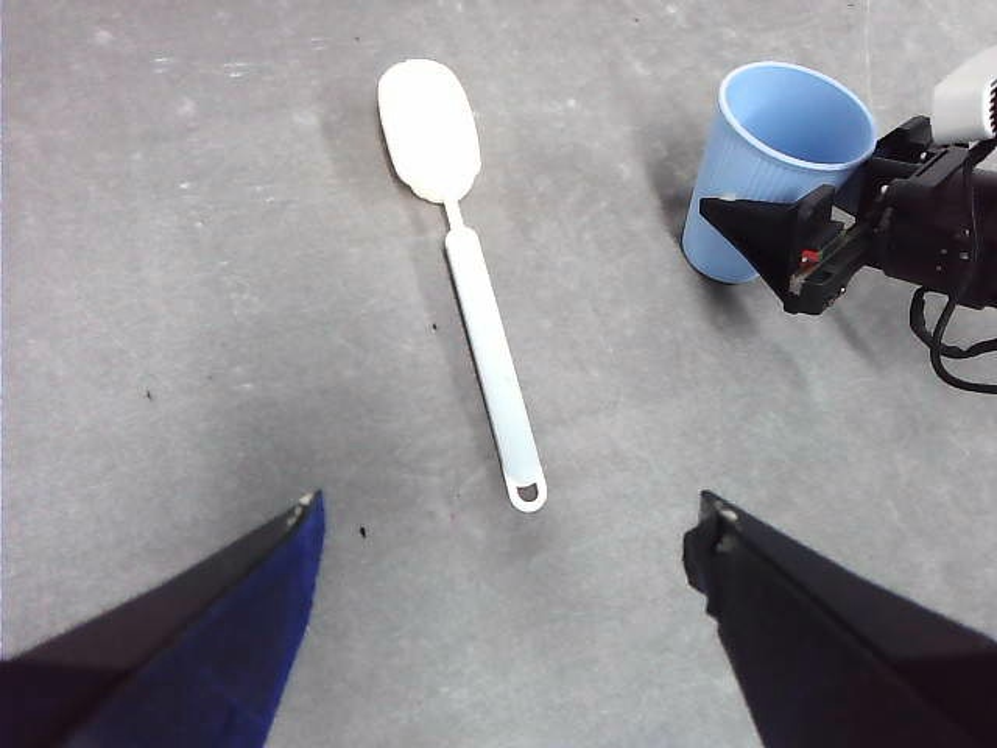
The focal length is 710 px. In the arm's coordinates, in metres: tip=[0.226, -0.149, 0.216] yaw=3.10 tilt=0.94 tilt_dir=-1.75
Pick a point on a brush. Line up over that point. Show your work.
Brush: pixel (485, 328)
Going straight down, the gripper lands at: (420, 695)
Gap right in the image: about 0.021 m
Gap up in the image: about 0.179 m
Image right, in the arm's axes = (cos(yaw), sin(yaw)) = (cos(3.10), sin(3.10)) = (-0.999, 0.042)
Image up, in the arm's axes = (-sin(yaw), cos(yaw)) = (-0.042, -0.999)
Move = gap right * image right + gap up * image up = 0.021 * (-0.999, 0.042) + 0.179 * (-0.042, -0.999) = (-0.028, -0.178) m
Goal = tip + move = (0.226, -0.149) + (-0.028, -0.178) = (0.198, -0.327) m
Distance to move = sqrt((-0.028)^2 + (-0.178)^2) = 0.180 m
Already lined up (within 0.02 m)? 0.180 >= 0.02, so no
